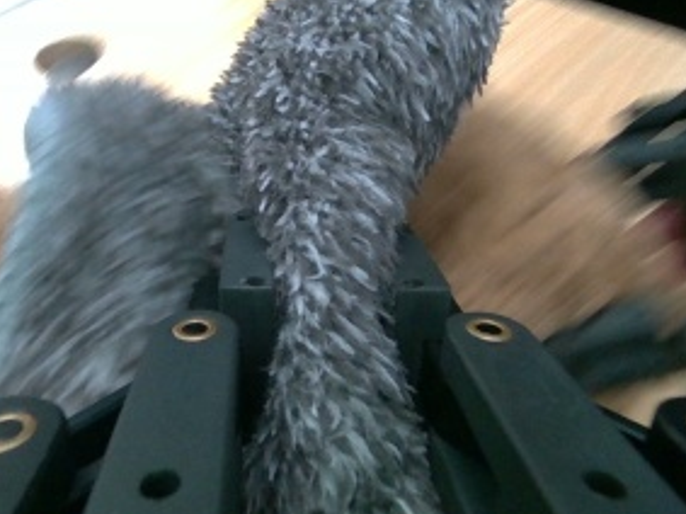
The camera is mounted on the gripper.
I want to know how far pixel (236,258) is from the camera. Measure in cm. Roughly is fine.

approx. 9 cm

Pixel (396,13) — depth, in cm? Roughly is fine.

approx. 10 cm

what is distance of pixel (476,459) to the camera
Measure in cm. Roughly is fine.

approx. 7 cm

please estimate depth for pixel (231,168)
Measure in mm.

approx. 102 mm

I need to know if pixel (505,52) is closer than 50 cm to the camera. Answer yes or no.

yes

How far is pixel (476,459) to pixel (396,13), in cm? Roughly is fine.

approx. 8 cm

